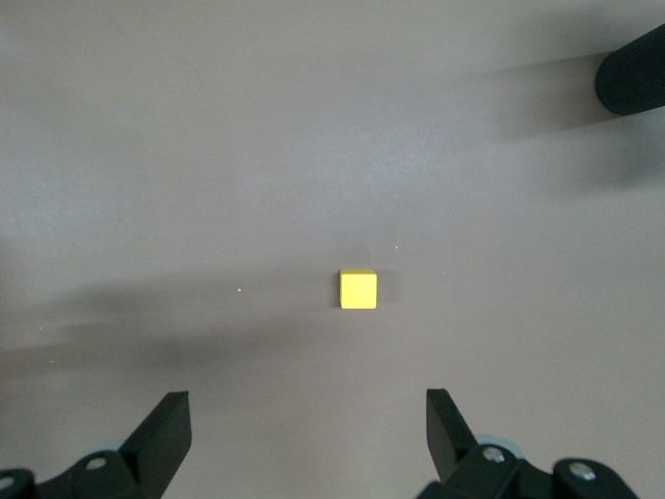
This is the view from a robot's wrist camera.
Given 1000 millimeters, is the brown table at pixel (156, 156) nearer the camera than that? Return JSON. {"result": true}
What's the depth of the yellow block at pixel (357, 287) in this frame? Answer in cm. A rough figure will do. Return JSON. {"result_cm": 57}
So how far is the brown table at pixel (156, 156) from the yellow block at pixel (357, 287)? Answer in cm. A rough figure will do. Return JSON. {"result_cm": 35}
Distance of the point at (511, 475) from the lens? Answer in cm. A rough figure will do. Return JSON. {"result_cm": 10}
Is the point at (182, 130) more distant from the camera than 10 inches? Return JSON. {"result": true}
